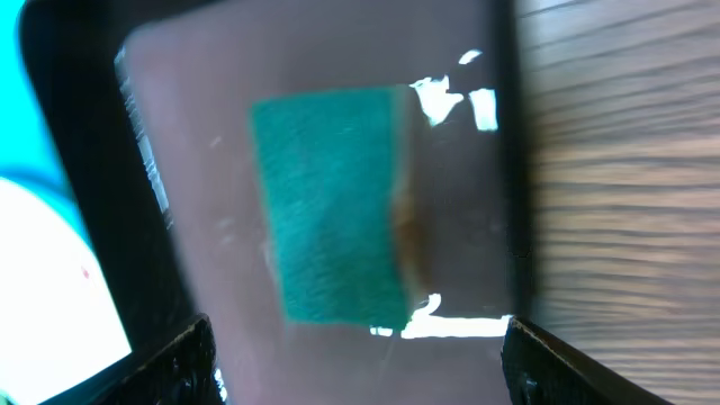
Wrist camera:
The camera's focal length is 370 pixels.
[request] Do you know how wide the sponge at (x=333, y=136) is?
1) 6.0 cm
2) 15.1 cm
3) 9.5 cm
[reply] 1) 6.0 cm
[request] how long is the sponge at (x=333, y=136)
1) 8.8 cm
2) 15.6 cm
[reply] 1) 8.8 cm
